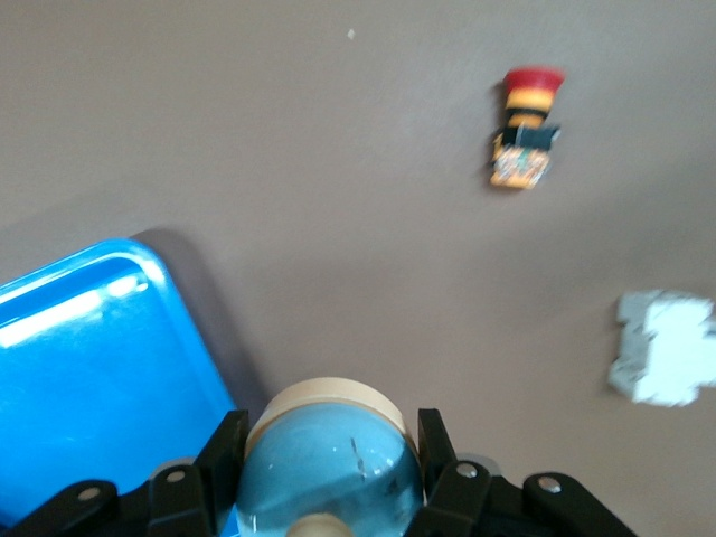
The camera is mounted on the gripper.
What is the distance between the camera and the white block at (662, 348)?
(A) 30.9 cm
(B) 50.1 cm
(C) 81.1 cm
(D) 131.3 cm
(A) 30.9 cm
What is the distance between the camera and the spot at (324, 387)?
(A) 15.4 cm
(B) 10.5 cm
(A) 15.4 cm
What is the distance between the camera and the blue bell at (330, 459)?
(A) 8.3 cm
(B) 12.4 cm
(B) 12.4 cm
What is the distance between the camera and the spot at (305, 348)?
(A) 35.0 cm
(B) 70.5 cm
(A) 35.0 cm
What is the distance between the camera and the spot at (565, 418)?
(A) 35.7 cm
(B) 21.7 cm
(A) 35.7 cm
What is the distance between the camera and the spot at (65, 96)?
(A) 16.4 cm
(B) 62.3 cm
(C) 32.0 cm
(C) 32.0 cm
